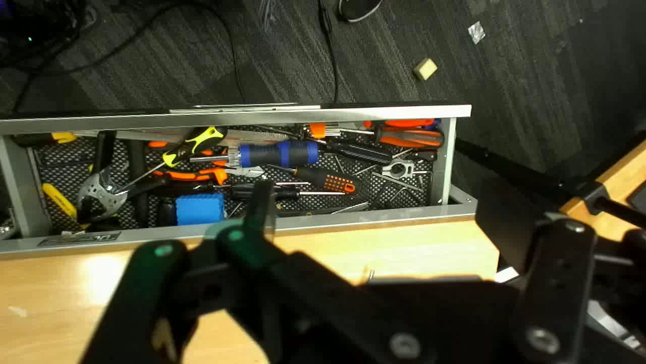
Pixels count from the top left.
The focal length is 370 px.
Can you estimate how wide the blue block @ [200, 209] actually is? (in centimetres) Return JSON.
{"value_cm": 4.5}

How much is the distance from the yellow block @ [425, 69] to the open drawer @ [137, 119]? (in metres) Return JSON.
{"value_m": 1.329}

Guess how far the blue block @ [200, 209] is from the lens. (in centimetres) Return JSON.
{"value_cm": 57.1}

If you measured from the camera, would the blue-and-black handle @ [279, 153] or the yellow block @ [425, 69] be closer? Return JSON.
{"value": "blue-and-black handle"}

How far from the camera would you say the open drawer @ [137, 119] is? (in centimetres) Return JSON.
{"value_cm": 50.8}

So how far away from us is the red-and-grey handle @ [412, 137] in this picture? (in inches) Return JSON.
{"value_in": 23.6}

